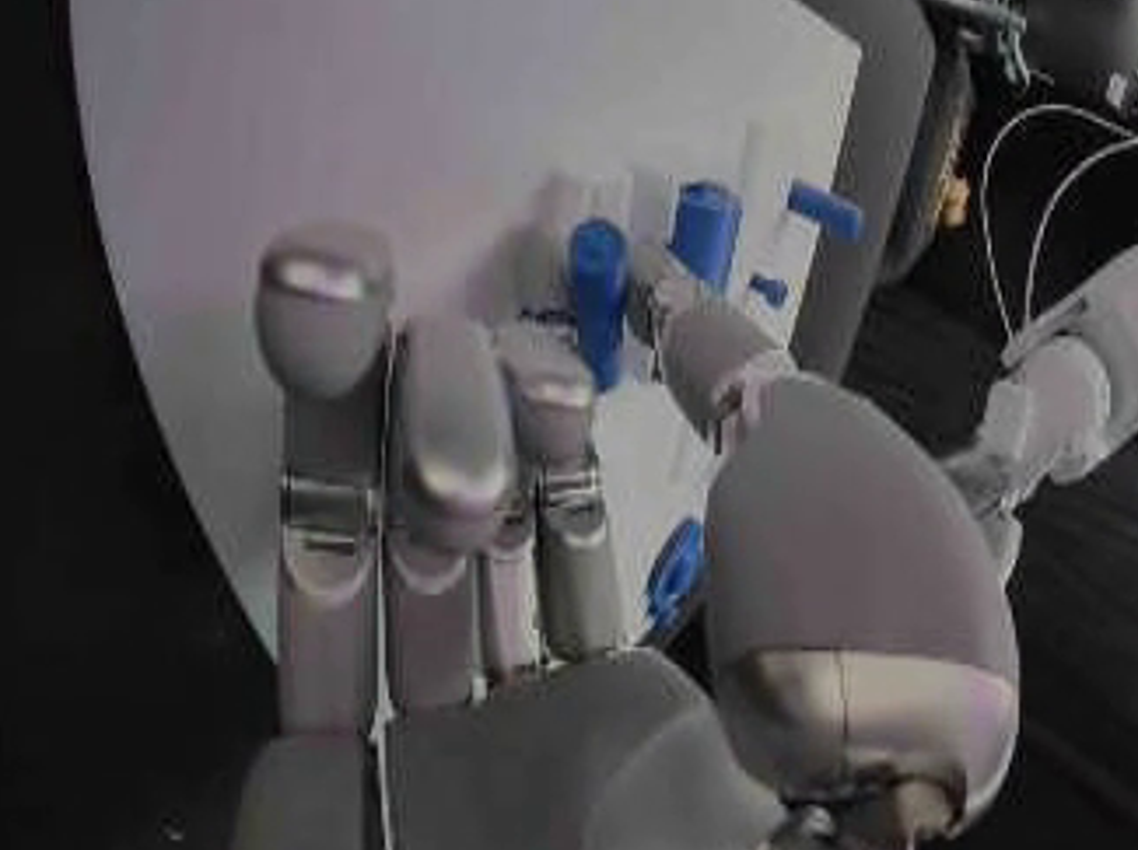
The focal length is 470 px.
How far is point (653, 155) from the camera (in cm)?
16.0
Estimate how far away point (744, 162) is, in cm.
20.8
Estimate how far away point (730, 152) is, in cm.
19.6
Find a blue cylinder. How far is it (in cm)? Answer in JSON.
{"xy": [705, 218], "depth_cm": 14.9}
